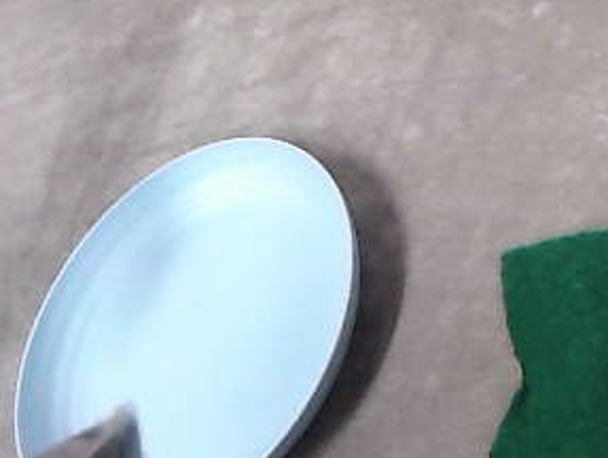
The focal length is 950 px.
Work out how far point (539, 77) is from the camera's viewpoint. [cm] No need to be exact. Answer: About 43 cm
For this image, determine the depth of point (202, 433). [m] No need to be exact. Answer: About 0.45 m
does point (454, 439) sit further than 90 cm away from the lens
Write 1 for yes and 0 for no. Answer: 0
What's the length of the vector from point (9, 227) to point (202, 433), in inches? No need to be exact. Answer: About 10 in
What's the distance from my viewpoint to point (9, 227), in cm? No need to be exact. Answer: About 64 cm
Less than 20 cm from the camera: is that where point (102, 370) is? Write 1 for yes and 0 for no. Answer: 0
